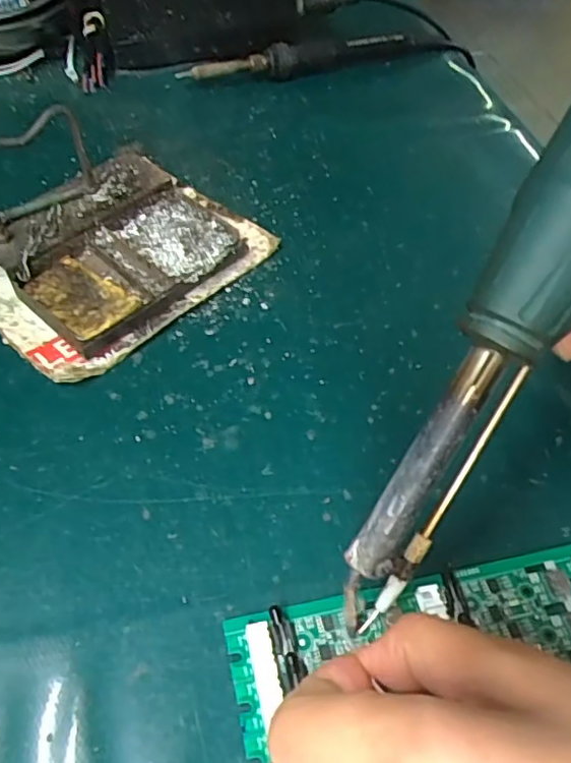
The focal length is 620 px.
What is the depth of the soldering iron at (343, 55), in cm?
47.7
